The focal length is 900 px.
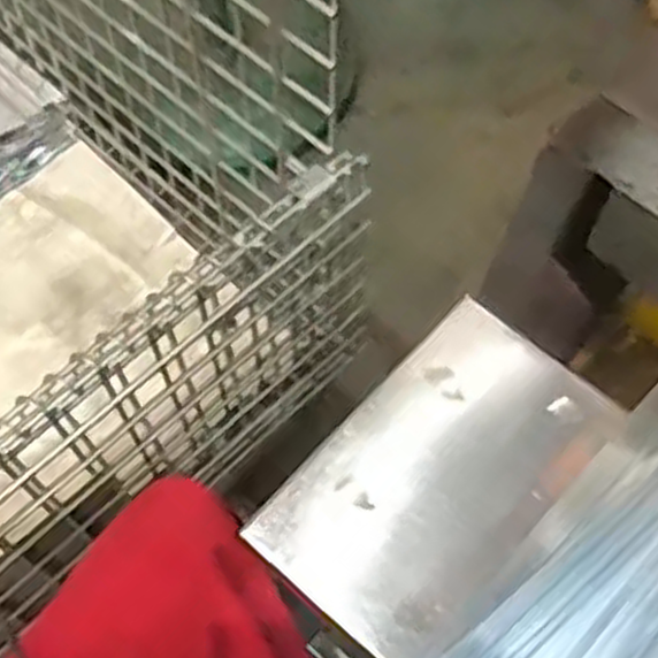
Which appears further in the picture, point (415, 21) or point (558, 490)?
point (415, 21)

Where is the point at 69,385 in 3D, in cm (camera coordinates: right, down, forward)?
(-19.1, 4.2, 65.4)

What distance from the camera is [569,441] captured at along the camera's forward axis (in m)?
0.574

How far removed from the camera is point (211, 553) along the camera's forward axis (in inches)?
22.49

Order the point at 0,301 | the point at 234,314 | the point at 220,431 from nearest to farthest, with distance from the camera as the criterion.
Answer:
the point at 234,314 → the point at 220,431 → the point at 0,301

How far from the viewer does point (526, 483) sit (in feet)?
1.851

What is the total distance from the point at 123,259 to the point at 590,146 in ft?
2.104

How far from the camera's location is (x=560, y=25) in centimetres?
137.5

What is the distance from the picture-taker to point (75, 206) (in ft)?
3.844

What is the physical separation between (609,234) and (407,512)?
0.723 ft

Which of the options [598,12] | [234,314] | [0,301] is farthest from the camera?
[598,12]

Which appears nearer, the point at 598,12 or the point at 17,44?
the point at 17,44

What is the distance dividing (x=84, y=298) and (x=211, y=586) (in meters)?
0.587

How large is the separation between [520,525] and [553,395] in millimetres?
90

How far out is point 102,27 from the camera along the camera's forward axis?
911 mm

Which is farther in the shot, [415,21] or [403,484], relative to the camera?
[415,21]

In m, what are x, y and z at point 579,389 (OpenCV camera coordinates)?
(0.163, 0.040, 0.587)

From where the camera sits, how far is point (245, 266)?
0.733 m

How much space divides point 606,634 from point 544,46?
1.062 meters

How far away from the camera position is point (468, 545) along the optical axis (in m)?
0.552

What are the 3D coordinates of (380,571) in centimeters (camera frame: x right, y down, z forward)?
(3.2, 15.1, 55.2)

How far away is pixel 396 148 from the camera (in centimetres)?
138.5

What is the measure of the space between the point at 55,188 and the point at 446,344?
736 mm
